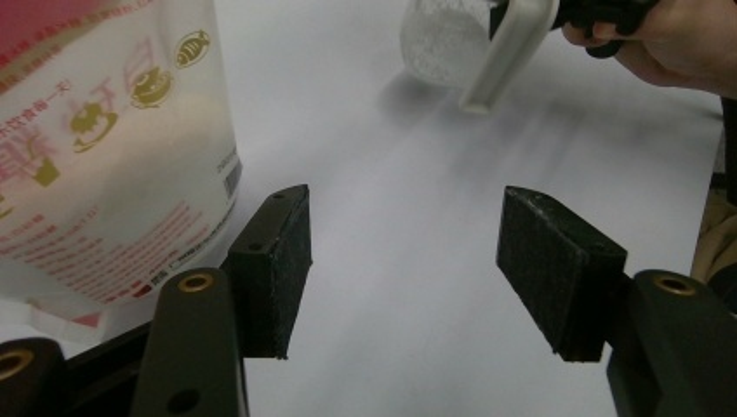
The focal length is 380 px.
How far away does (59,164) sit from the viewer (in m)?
0.107

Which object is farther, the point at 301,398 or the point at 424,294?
the point at 424,294

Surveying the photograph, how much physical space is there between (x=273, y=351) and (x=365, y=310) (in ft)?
0.494

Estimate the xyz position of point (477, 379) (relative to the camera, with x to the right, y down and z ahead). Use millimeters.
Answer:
(64, 101, 221)

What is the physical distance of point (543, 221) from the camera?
0.087 m

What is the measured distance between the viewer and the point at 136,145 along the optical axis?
0.420 ft

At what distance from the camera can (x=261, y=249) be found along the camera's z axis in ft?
0.248

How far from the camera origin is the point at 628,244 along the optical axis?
28.9 cm

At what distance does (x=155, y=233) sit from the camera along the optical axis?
157 mm

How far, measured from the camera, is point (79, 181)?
0.378 feet

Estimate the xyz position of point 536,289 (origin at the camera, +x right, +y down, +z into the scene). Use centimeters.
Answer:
(3.9, 1.9, 8.9)

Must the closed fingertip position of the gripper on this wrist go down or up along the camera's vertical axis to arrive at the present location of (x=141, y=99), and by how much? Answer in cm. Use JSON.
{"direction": "up", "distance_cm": 3.7}

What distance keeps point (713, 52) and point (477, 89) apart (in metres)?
0.167

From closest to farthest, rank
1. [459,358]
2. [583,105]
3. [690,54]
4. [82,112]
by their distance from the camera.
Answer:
[82,112], [459,358], [690,54], [583,105]

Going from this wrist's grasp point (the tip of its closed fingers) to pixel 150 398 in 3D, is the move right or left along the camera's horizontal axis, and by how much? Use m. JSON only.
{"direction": "left", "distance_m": 0.038}

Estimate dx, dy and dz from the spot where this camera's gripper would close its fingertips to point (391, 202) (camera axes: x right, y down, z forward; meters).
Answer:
(0.006, -0.006, 0.149)

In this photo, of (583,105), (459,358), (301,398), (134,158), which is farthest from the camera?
(583,105)

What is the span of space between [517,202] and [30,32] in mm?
123

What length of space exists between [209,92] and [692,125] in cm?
43.9

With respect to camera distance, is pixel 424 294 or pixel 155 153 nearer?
pixel 155 153

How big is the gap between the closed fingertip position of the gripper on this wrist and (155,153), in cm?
9.4

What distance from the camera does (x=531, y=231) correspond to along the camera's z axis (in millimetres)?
92

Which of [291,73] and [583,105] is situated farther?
[583,105]

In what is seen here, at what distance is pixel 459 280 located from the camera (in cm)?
24.6

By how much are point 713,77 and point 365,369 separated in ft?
1.019

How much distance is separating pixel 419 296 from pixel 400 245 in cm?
3.5

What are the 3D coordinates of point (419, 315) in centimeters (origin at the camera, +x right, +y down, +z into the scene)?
(3.1, 6.5, 23.0)
